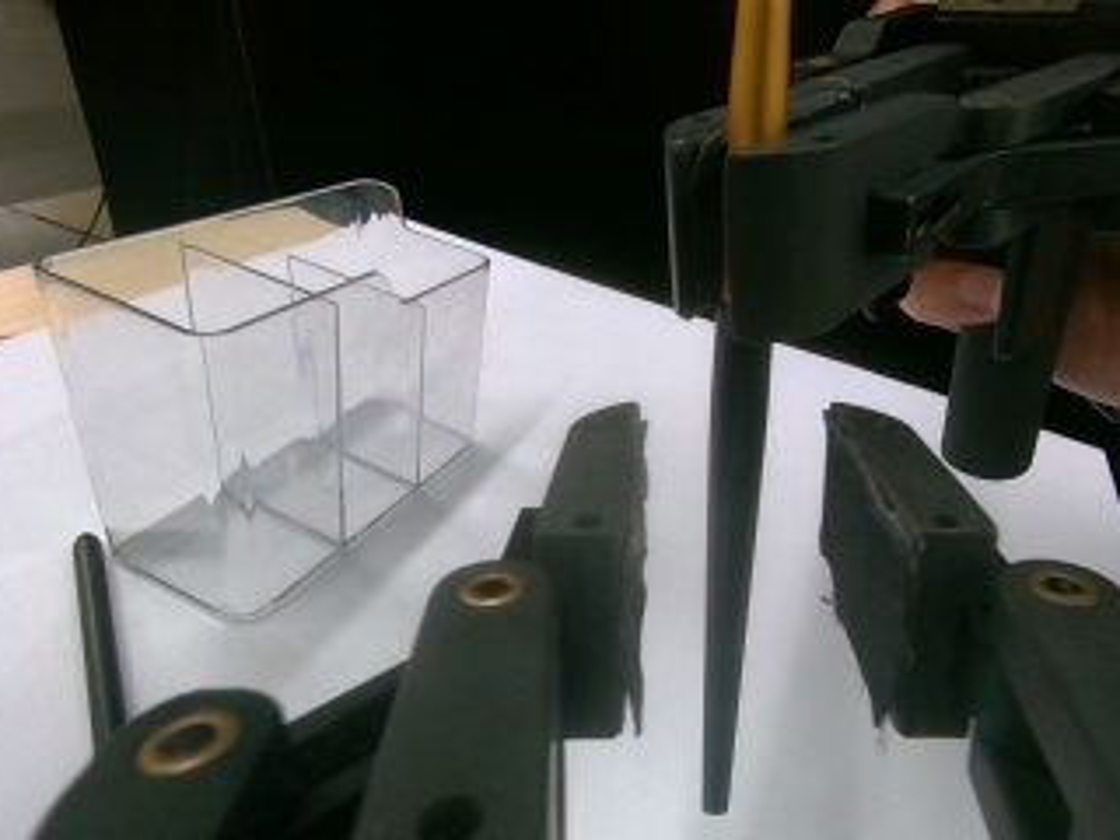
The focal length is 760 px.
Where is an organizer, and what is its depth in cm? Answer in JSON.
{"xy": [267, 327], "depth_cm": 19.3}
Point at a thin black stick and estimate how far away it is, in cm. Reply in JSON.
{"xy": [96, 624], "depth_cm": 21.6}
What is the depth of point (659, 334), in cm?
45.4
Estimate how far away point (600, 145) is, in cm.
94.1
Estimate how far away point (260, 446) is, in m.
0.209
